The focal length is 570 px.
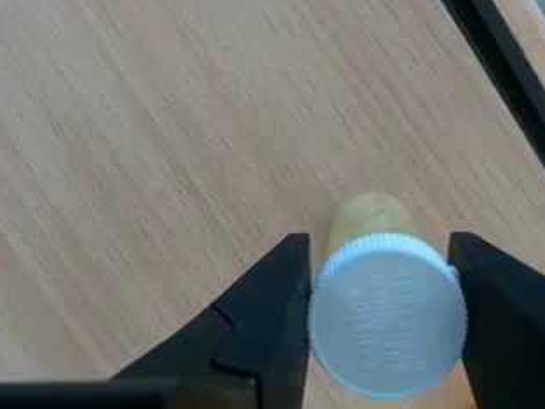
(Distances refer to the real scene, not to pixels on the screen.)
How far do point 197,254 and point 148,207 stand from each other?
0.058ft

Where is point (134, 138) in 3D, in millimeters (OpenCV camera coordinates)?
(-35, -17, 151)

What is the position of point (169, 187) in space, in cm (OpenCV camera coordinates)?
(-2.6, -0.5, 15.3)

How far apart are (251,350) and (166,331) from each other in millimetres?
96

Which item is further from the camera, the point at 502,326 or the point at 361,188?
the point at 361,188

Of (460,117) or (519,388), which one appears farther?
(460,117)

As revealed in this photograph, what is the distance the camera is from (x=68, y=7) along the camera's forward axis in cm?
14.7

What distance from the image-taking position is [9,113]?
5.92 inches

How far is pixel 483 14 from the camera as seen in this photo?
0.513ft

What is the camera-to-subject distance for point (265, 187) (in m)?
0.153

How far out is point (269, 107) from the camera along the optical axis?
0.150 m

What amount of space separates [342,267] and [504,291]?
25 mm

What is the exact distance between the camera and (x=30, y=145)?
151 mm

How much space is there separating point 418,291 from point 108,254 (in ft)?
0.302

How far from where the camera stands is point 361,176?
15.2cm

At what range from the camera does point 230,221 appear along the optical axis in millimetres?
154

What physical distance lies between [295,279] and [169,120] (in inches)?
3.06

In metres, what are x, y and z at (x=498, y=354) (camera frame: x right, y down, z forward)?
(0.033, 0.022, 0.081)

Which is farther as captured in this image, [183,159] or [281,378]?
[183,159]

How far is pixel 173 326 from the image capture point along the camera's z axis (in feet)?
0.517
